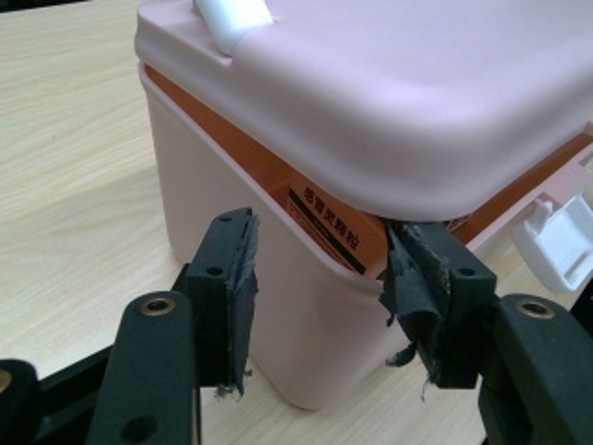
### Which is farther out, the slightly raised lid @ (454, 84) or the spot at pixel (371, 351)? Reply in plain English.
Given the slightly raised lid @ (454, 84) and the spot at pixel (371, 351), the farther one from the lens is the spot at pixel (371, 351).

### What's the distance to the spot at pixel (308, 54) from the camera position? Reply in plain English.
The image puts the spot at pixel (308, 54) at a depth of 104 mm.

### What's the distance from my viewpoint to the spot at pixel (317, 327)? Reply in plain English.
The camera is separated from the spot at pixel (317, 327) by 141 mm.

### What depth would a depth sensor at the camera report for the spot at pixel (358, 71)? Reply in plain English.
The scene depth at the spot at pixel (358, 71) is 97 mm.

